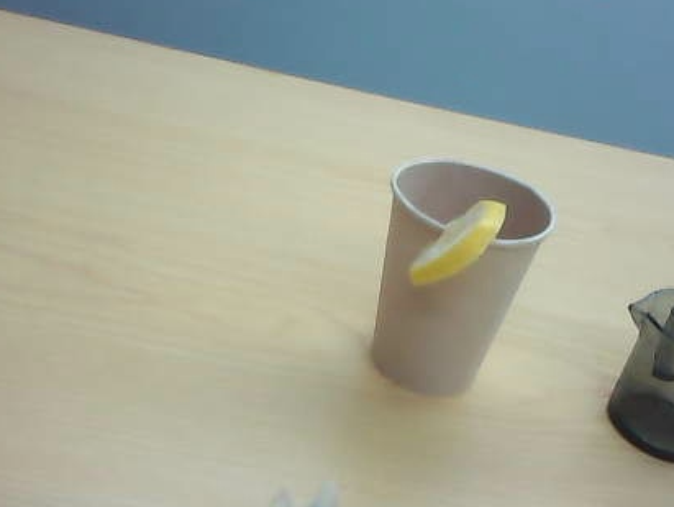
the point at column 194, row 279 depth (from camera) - 39.5 centimeters
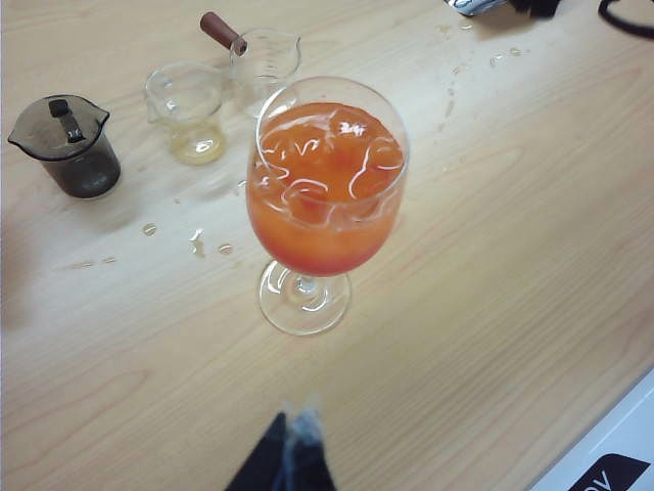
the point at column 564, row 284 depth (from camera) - 40.2 centimeters
